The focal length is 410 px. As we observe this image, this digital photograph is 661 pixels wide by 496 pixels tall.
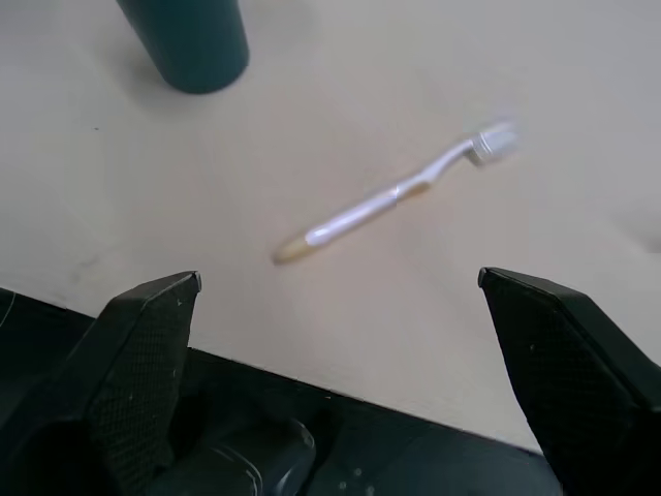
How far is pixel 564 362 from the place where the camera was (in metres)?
0.069

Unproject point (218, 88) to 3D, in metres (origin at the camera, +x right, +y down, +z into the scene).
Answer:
(-0.075, -0.112, 0.286)

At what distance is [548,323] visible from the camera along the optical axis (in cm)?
7.4

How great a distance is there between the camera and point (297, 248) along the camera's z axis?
24.2 cm

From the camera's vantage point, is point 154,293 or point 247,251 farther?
point 247,251

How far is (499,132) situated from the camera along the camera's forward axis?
0.266m

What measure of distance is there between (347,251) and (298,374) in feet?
0.246

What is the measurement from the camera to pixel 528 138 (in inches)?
10.38

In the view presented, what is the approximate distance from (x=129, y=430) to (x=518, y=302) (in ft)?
0.252

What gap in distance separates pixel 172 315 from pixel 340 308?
0.154 meters

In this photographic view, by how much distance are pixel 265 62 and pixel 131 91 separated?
99 mm

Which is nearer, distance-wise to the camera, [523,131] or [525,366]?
[525,366]

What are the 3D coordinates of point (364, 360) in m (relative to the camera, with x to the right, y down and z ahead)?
(0.021, 0.060, 0.220)

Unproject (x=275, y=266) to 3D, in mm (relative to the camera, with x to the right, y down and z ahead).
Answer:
(-29, 11, 241)

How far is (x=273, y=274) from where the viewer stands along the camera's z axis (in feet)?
0.786

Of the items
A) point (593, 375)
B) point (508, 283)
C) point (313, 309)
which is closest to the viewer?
point (593, 375)

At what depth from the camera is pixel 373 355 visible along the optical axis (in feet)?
0.721

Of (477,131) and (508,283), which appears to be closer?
(508,283)

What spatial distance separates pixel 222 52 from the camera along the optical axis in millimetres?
262

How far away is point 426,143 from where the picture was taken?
0.872 ft

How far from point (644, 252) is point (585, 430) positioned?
223 millimetres

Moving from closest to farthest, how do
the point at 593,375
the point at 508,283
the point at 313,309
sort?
the point at 593,375
the point at 508,283
the point at 313,309

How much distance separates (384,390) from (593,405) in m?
0.160
